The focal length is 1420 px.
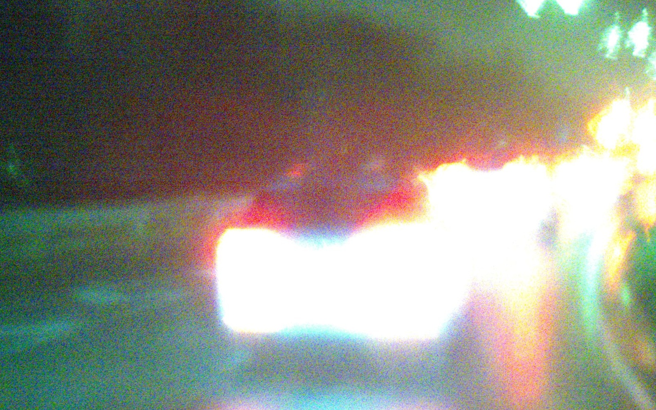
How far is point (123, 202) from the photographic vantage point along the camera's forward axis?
28713 mm

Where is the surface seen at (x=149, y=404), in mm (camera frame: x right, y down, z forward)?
(-1162, 1291, 9242)

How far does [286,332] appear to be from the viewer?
32.0 ft

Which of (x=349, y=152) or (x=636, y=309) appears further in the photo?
(x=636, y=309)

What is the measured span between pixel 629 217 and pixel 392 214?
99.4 feet

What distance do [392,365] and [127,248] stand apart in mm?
18704

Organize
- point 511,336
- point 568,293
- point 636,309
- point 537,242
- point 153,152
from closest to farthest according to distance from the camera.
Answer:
point 511,336
point 636,309
point 568,293
point 537,242
point 153,152

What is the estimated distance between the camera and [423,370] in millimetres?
9760

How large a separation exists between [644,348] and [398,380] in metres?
3.03

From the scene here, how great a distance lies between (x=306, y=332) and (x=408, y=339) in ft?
2.30

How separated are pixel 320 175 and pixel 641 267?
11.0 m

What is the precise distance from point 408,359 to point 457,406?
0.73 meters

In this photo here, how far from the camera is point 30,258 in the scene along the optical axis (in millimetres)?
24609

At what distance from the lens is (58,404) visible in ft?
30.6

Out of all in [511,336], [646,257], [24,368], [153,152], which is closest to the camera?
[24,368]

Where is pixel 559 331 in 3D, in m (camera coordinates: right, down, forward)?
(2.16, 1.17, 13.23)

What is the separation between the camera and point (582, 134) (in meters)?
76.7

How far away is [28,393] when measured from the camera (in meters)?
9.59

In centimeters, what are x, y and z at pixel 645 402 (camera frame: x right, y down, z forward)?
(208, 129, 930)

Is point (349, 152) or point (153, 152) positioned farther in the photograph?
point (153, 152)

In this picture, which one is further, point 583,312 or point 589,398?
point 583,312

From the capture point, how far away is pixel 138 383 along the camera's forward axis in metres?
9.90

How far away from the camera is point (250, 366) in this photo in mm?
9981
